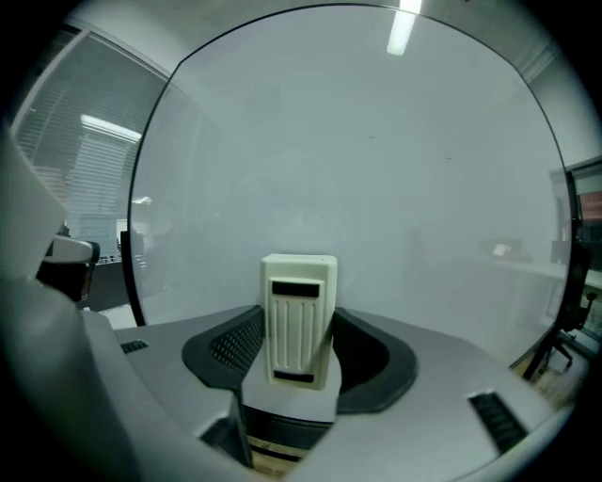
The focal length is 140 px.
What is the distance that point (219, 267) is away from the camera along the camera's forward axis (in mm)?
137

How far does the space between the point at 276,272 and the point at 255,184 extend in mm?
92

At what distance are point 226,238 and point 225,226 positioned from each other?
0.042ft

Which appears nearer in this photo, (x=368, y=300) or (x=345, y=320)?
(x=345, y=320)

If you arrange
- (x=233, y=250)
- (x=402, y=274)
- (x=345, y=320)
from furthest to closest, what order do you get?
1. (x=233, y=250)
2. (x=402, y=274)
3. (x=345, y=320)

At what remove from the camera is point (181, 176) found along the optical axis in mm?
152

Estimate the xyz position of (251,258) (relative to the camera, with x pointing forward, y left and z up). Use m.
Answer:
(0.130, 0.048, -0.018)

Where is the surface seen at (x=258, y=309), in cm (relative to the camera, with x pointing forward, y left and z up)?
(9.3, 3.1, -5.0)

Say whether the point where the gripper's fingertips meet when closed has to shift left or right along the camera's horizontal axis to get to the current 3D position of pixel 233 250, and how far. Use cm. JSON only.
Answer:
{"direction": "left", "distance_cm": 6.1}

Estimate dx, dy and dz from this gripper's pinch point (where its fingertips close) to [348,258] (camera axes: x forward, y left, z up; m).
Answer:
(0.012, -0.047, 0.036)

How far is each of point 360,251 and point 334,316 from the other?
5.8cm

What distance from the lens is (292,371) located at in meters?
0.08

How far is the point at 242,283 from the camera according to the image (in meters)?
0.13

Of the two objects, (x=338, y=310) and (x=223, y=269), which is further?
(x=223, y=269)

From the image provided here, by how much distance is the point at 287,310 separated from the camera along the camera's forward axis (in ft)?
0.30

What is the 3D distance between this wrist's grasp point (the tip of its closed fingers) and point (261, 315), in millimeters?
26

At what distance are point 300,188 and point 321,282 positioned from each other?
0.280 feet

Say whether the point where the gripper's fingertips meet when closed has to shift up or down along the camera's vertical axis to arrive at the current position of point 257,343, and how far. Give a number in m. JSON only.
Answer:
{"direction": "down", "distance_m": 0.021}

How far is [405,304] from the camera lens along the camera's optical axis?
0.358 ft

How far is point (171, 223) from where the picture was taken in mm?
152

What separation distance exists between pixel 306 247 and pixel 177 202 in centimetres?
17.9

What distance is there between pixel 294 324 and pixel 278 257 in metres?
0.05

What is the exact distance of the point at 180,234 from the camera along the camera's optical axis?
0.15 metres

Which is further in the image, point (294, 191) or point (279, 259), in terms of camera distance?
point (294, 191)

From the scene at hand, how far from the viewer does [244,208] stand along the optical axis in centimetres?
13.4

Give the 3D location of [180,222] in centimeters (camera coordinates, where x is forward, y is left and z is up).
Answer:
(14.8, 15.5, 2.1)

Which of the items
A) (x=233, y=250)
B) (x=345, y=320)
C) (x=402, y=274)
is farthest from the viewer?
(x=233, y=250)
